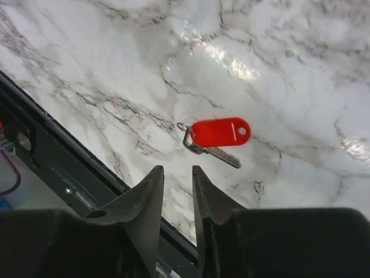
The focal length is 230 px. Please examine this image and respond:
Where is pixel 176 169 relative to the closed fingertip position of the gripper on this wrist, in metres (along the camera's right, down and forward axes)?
(-0.004, 0.009, 0.072)

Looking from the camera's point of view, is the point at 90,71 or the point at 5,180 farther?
the point at 5,180

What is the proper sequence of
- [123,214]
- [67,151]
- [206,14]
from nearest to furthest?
[123,214], [206,14], [67,151]

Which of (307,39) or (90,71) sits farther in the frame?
(90,71)

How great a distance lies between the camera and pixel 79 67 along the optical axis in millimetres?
227

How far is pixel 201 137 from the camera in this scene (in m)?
0.185

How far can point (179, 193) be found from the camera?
23.4 cm

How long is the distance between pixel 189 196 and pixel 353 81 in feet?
0.537

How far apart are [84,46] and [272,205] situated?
219mm

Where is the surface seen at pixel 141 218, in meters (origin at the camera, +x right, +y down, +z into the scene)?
(-0.016, 0.028, 0.081)

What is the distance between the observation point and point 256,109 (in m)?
0.156

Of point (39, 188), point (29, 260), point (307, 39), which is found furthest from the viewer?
point (39, 188)

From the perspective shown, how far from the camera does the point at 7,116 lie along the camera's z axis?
0.341 metres

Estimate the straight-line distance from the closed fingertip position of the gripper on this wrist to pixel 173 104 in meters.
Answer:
0.064

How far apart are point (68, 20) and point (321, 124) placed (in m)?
0.227

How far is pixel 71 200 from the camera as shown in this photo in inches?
14.47

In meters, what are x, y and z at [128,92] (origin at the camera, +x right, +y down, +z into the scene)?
(-0.054, -0.044, 0.209)

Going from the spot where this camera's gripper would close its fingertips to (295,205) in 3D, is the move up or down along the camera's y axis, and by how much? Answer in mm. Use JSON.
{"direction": "down", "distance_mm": 30}

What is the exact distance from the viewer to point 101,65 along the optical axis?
0.691 ft

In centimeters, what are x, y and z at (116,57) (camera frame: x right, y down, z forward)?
(-6.1, -7.1, 19.7)

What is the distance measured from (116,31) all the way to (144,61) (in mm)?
34

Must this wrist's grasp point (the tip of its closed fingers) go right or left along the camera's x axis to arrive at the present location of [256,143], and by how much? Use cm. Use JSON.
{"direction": "right", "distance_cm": 5.8}

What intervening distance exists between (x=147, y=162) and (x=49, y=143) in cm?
18.9

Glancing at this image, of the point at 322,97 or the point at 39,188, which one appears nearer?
the point at 322,97

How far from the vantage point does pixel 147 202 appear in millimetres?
92

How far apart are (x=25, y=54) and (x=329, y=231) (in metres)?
0.333

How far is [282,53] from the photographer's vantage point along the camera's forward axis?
134 mm
